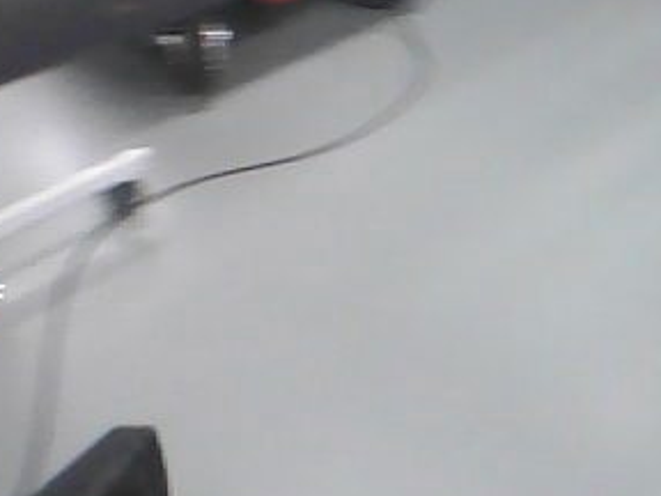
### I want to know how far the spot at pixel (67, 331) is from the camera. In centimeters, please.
158.9 centimeters

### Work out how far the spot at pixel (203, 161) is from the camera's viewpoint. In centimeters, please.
191.9 centimeters

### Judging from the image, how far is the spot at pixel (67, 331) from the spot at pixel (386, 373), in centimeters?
43.7 centimeters

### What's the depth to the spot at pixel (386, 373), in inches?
59.8 inches

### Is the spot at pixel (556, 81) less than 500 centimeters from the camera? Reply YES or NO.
YES

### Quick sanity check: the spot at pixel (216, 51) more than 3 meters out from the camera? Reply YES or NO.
NO

